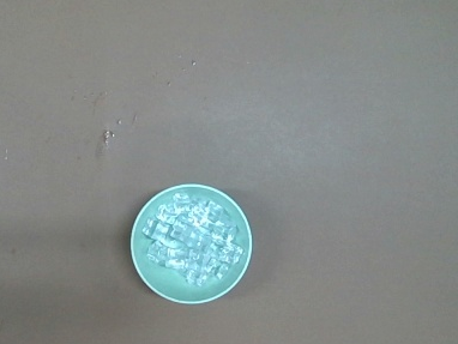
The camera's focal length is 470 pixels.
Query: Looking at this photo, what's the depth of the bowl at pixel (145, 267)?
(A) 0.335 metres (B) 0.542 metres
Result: B
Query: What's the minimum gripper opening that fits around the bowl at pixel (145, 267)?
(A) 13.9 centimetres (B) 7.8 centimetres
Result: A
